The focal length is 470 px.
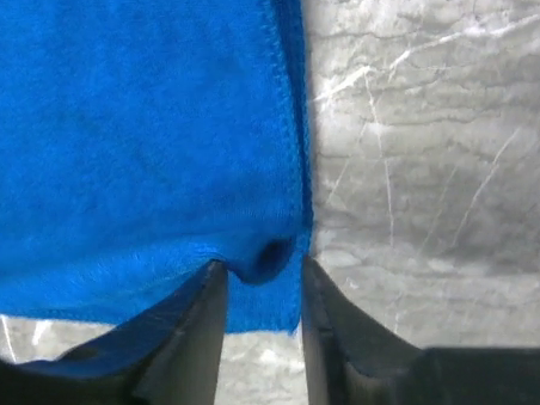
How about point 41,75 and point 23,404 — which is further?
point 41,75

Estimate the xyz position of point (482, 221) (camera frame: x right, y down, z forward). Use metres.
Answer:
(0.079, 0.007, 0.174)

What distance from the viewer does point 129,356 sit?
0.074 m

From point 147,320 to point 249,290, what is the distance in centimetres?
10.8

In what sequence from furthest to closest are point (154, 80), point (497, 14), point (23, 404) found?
point (154, 80), point (497, 14), point (23, 404)

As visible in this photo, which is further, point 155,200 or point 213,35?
point 155,200

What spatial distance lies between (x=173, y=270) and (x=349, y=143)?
8.8 cm

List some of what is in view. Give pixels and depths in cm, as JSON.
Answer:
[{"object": "towel", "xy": [79, 106], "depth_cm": 18.5}]

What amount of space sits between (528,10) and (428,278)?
0.102m

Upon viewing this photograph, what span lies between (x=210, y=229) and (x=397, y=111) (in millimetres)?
85

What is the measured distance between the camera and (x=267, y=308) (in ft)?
0.660

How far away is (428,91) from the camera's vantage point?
16.3 cm

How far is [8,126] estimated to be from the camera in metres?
0.196

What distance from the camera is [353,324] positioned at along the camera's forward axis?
0.298ft

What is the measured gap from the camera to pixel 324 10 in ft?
0.532

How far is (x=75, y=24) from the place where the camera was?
17.1cm

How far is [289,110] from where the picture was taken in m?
0.168

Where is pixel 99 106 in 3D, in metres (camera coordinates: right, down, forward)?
(-0.066, -0.037, 0.183)
